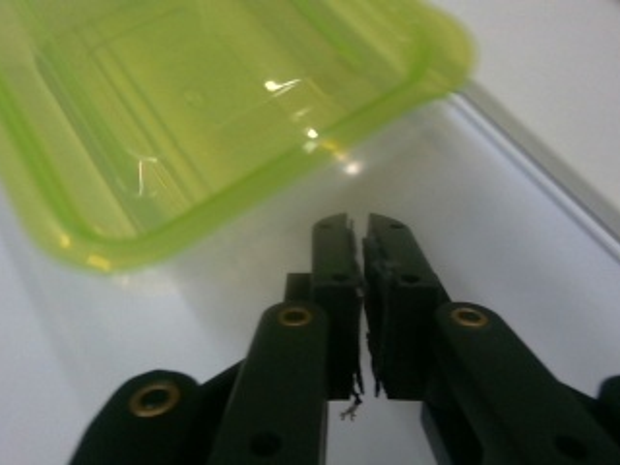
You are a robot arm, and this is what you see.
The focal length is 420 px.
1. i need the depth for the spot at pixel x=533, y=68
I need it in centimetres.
Estimated at 15.1 centimetres.
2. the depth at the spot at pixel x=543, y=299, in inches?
Maybe 5.2 inches.
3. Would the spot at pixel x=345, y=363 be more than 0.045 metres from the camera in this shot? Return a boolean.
True
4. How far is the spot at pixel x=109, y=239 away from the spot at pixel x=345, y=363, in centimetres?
They're about 9.8 centimetres apart.
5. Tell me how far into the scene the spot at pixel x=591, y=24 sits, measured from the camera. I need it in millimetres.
That's 161 millimetres.
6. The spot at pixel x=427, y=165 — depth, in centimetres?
Roughly 15.1 centimetres.
